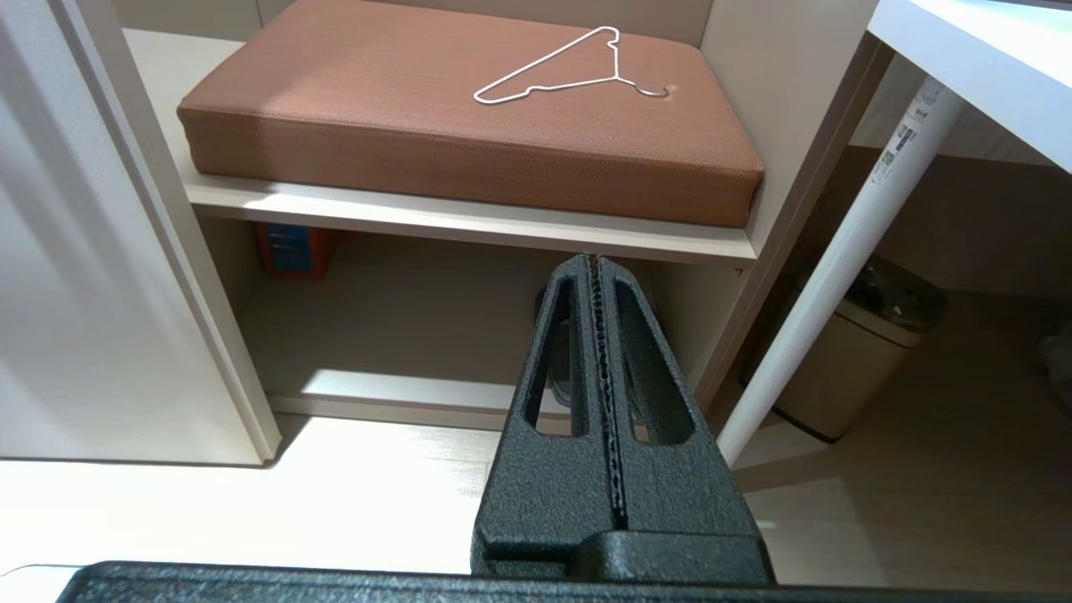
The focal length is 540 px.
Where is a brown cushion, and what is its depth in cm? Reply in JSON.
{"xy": [337, 105], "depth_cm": 61.3}
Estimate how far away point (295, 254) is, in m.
0.984
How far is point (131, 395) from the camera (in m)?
0.692
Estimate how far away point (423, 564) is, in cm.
75.4
